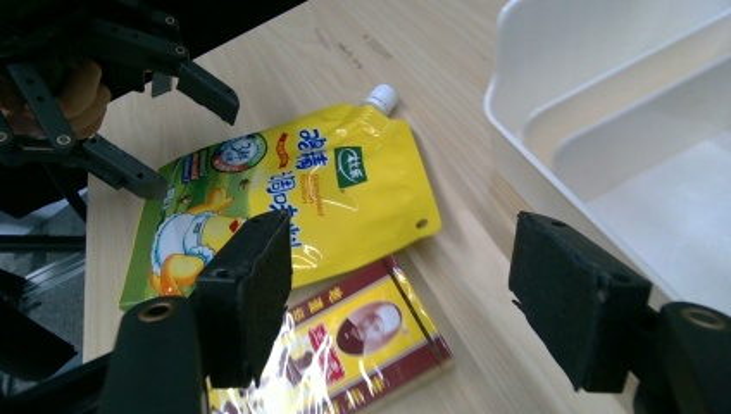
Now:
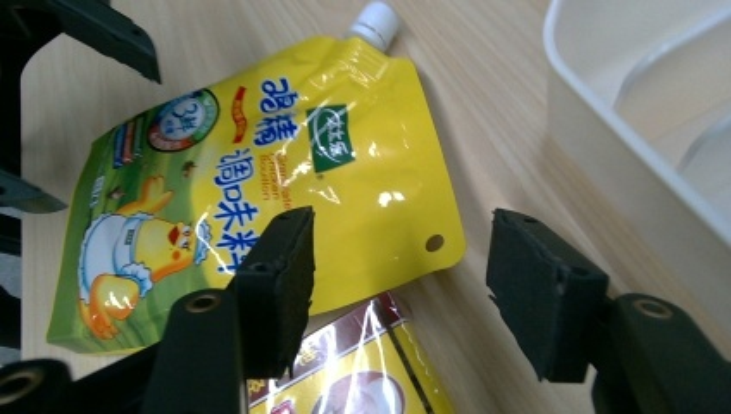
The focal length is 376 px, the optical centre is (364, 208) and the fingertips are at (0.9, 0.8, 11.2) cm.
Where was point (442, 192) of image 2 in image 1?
[426, 198]
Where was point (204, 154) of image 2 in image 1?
[256, 174]
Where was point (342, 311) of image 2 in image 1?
[360, 267]
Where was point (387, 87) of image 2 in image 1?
[389, 137]
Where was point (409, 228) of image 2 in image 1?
[404, 218]
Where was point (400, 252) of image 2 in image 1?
[399, 232]
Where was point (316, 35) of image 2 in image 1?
[338, 103]
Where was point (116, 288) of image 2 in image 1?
[184, 264]
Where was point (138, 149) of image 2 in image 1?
[204, 170]
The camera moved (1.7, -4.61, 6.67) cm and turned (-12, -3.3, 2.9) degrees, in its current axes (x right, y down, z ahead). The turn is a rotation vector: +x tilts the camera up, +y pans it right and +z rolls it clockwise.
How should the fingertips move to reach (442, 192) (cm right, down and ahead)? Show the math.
Same point in image 1: (426, 198)
Lens distortion: small
Without the rotation = (426, 198) rotated by (12, 3.3, -2.9) degrees = (448, 113)
Shift in y = 113 - 192 = -79 px
Pixels from centre = 113 - 208 = -95 px
Depth = (focal length × move down - pixels from centre × move ahead) / shift = (376 × (-4.61) - (-95) × 6.67) / (-79) = (-1733.36 - (-633.65)) / (-79) = -1099.71 / (-79) = 13.9 cm
Right of the camera = (x - centre x) × depth / focal length = (442 - 364) × 13.9 / 376 = 2.9 cm
Down from the camera = (y - centre y) × depth / focal length = (192 - 208) × 13.9 / 376 = -0.6 cm
From the fingertips = (right, down, depth) - fingertips = (2.9, -0.6, 13.9) - (0.9, 0.8, 11.2) = (2.0, -1.4, 2.7) cm
Is that point where the fingertips would close? no
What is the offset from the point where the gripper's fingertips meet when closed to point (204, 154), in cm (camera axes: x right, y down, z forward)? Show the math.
Same point in image 1: (256, 174)
Lens distortion: small
Without the rotation = (256, 174) rotated by (12, 3.3, -2.9) degrees = (272, 98)
Shift in x = 272 - 204 = 68 px
Pixels from centre = 272 - 364 = -92 px
Depth = (focal length × move right - pixels from centre × move ahead) / shift = (376 × 1.7 - (-92) × 6.67) / 68 = (639.2 - (-613.64)) / 68 = 1252.84 / 68 = 18.4 cm
Right of the camera = (x - centre x) × depth / focal length = (204 - 364) × 18.4 / 376 = -7.8 cm
Down from the camera = (y - centre y) × depth / focal length = (154 - 208) × 18.4 / 376 = -2.6 cm
From the fingertips = (right, down, depth) - fingertips = (-7.8, -2.6, 18.4) - (0.9, 0.8, 11.2) = (-8.7, -3.4, 7.2) cm
Is that point where the fingertips would close? no
